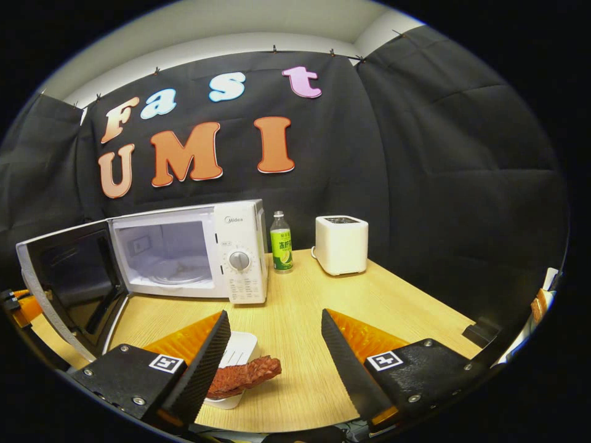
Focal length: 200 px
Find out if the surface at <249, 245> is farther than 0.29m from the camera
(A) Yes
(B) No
A
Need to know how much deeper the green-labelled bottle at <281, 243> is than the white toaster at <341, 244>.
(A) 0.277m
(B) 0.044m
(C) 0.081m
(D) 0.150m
C
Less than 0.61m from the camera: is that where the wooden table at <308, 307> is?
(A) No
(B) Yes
B
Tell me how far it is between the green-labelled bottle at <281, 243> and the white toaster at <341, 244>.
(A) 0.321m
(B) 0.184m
B
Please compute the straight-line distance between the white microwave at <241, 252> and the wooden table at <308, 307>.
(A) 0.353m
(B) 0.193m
B
